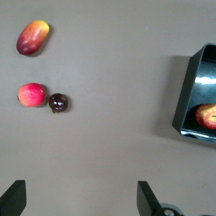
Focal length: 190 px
**In the left-right direction, how far is the box @ <186, 100> from the fingers? In cm, please. Round it. Spell it out.**
Right: twenty-six centimetres.

**In the wrist cam, what up/down offset separates the end effector's pointing axis from the box @ <186, 100>? In cm, please. Round it. Spell it out.**
Up: eight centimetres.

**Distance the end effector must still advance to draw even with the box @ <186, 100>? In cm, please. Round it. Spell it out.**
Thirty-four centimetres.

